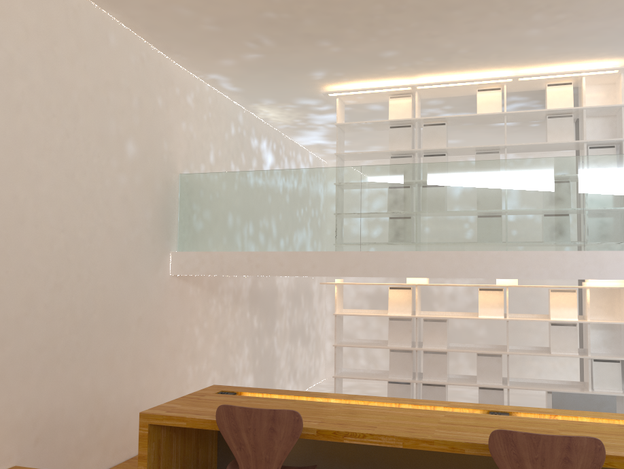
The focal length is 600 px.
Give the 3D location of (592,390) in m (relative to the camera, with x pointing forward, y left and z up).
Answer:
(5.74, -2.67, -1.48)

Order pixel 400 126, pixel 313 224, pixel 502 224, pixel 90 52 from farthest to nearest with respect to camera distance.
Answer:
pixel 400 126
pixel 313 224
pixel 502 224
pixel 90 52

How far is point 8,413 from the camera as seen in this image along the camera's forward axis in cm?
386

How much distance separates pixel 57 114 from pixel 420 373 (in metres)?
4.34

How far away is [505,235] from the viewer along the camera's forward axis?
16.3 ft

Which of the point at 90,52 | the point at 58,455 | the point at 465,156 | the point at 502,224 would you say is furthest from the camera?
the point at 465,156

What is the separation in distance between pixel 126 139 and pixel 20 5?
1366mm

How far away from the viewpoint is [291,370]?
29.7 ft

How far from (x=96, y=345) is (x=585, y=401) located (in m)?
3.82

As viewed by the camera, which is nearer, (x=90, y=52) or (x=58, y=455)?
(x=58, y=455)

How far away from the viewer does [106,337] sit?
4.82 metres

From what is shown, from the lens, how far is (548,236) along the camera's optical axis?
4869 millimetres

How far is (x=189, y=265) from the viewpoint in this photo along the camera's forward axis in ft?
18.7

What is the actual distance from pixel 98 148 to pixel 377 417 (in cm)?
320

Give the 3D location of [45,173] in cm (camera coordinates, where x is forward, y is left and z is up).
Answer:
(419, 185, 42)

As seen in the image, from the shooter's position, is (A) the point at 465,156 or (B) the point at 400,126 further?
(A) the point at 465,156

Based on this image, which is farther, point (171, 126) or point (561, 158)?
point (171, 126)

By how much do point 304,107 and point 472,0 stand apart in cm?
313

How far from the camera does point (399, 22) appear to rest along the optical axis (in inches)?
194

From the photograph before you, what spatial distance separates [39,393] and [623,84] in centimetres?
572

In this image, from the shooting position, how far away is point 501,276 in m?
4.85

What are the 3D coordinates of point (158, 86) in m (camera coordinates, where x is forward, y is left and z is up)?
(5.60, 1.42, 1.37)

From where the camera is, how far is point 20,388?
3.96 m
